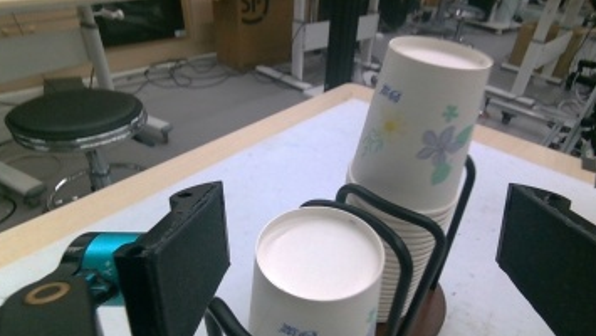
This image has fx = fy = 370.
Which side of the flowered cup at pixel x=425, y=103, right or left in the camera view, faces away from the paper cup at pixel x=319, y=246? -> right
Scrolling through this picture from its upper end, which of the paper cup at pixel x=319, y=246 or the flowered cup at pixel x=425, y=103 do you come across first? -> the flowered cup
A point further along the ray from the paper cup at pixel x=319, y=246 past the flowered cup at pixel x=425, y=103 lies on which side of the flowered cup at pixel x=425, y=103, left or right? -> right
